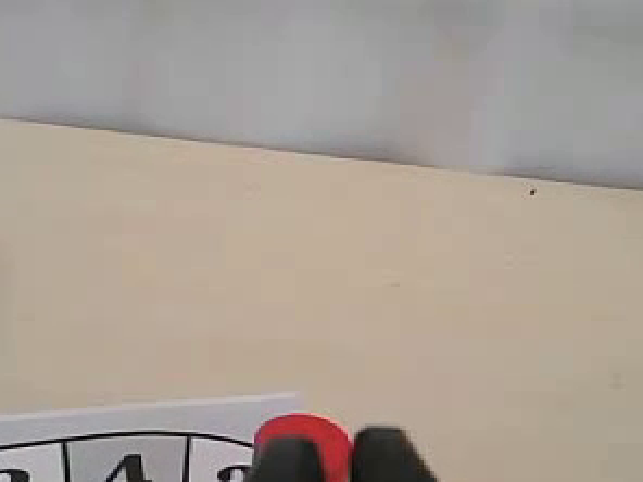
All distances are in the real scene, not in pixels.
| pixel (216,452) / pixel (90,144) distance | 32.3 cm |
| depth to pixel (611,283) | 61.2 cm |
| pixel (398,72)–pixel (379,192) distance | 8.0 cm |
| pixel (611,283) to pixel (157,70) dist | 31.9 cm |
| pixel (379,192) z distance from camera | 68.7 cm |
